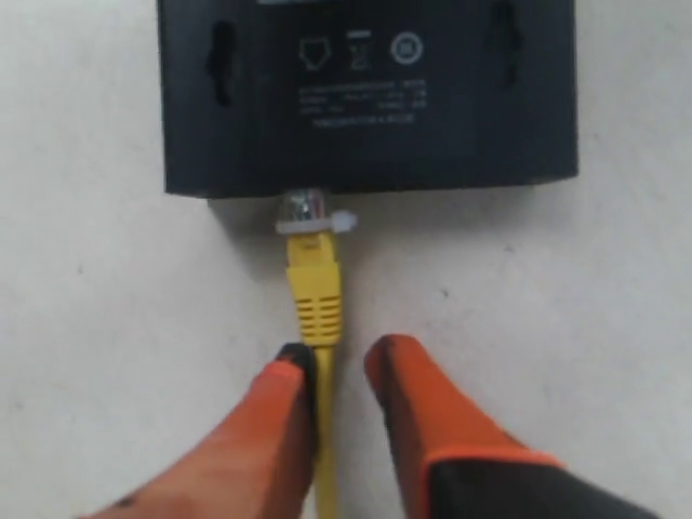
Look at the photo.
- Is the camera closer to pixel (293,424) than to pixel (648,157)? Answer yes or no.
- Yes
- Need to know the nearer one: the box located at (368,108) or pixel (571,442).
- The box located at (368,108), I think.
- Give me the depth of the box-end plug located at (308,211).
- It's roughly 4.3 inches from the lens.
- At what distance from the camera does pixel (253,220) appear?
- The camera is 5.4 inches from pixel (253,220).
